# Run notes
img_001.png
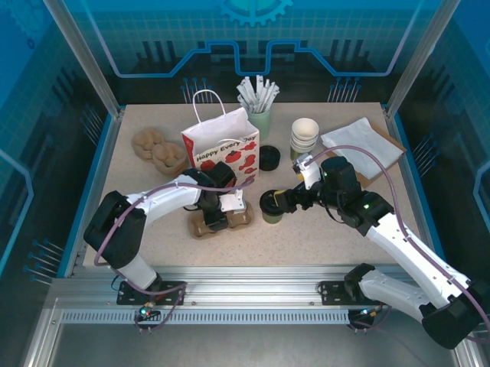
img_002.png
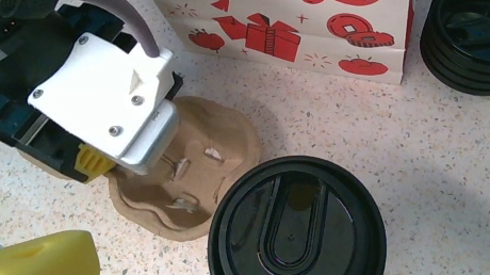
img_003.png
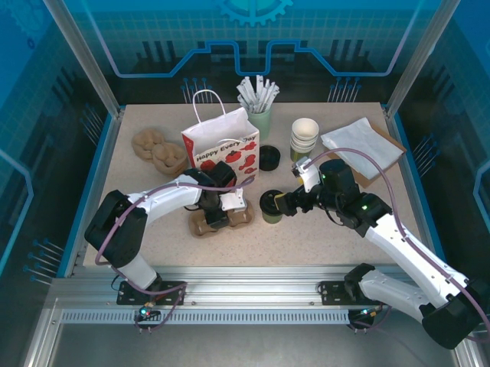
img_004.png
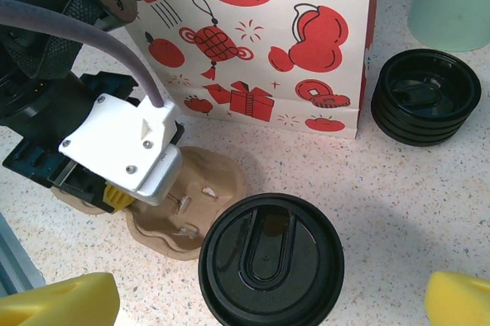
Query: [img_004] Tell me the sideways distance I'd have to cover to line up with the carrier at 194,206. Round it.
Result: It comes to 3 inches to the left.
